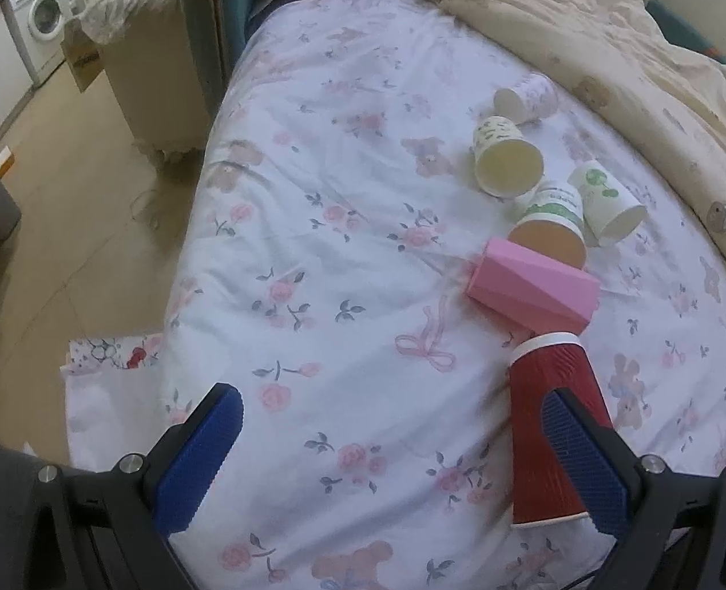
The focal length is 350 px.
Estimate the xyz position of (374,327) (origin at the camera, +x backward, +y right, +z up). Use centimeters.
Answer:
(-26.0, 0.8, -2.4)

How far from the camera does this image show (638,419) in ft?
0.770

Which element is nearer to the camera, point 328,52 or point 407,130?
point 407,130

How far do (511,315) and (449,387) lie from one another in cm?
7.5

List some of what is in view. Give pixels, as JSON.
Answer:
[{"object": "floor", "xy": [74, 194]}]

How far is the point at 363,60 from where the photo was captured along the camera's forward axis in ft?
1.334

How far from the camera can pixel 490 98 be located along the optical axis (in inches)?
16.27

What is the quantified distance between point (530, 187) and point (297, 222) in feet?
0.747

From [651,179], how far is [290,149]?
495mm

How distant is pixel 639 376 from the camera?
0.257m

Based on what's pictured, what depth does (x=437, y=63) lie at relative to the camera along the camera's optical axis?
430mm

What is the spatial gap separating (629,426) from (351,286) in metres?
0.278

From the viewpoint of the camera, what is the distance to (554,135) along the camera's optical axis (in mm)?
399

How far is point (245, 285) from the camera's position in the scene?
0.843 feet

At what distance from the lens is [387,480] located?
0.208 metres

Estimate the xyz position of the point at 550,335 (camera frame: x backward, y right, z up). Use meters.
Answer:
(-0.222, 0.131, -0.029)

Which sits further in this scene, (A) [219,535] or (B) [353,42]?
(B) [353,42]

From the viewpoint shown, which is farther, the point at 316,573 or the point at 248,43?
the point at 248,43
